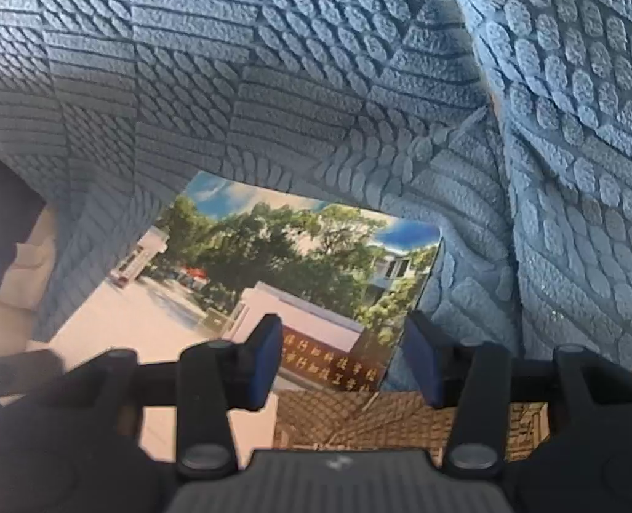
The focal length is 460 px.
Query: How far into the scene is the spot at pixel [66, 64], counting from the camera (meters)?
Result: Roughly 0.218 m.
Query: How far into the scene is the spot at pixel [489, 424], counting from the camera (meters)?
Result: Roughly 0.065 m.
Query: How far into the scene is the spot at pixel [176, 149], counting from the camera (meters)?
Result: Roughly 0.265 m.
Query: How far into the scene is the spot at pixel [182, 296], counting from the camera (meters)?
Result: Roughly 0.235 m.
